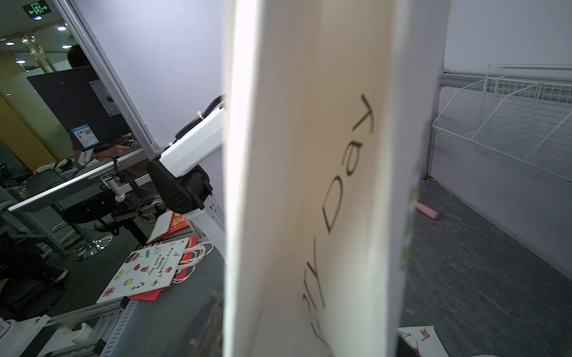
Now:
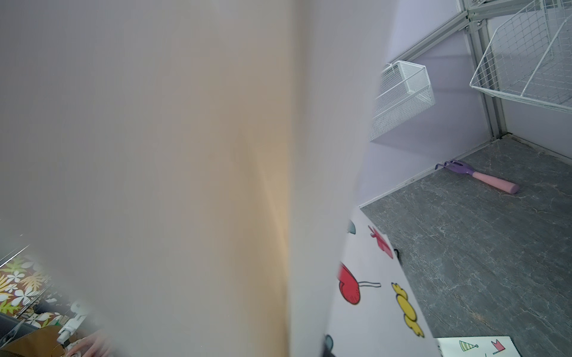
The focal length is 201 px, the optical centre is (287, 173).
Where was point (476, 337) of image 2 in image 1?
[409, 327]
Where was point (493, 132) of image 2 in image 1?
[422, 174]
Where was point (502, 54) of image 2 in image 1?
[448, 117]
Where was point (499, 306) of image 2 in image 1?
[425, 302]
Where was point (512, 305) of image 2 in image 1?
[434, 302]
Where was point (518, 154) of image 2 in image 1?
[438, 192]
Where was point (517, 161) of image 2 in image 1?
[437, 197]
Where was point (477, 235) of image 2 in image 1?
[410, 246]
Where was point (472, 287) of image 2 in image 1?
[406, 287]
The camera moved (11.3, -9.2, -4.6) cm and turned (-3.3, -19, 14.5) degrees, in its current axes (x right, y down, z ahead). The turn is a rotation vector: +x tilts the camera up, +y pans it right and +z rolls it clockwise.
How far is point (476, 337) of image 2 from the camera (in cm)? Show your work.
Same point in image 1: (409, 327)
Lens distortion: small, but non-square pixels can throw off triangulation
Depth by eye ≈ 38.9 cm
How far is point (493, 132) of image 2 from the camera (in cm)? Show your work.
Same point in image 1: (422, 174)
Lens distortion: small
Corrected for the turn = (422, 174) rotated by (3.3, 19, -14.5) degrees = (545, 103)
Parallax in x = 545 - 493 = 52 px
Pixels from centre = 545 - 287 = 258 px
Depth = (focal length * move right - pixels from centre * move ahead) / parallax = (201 * 11.3 - 258 * (-4.6)) / 52 = (2271.3 - (-1186.8)) / 52 = 3458.1 / 52 = 66.5 cm
